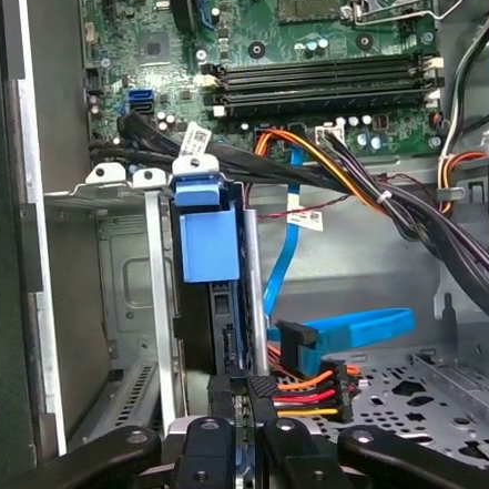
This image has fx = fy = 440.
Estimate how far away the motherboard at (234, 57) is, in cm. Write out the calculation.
Actual size ≈ 23.9 cm
Endpoints: (84, 57), (438, 57)
Size in the image = 438 - 84 = 354 px
Distance from the camera = focal length × actual size / size in the image = 440 × 23.9 / 354 = 29.7 cm
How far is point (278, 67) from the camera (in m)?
0.298
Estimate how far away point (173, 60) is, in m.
0.305
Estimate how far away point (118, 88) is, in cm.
30.4
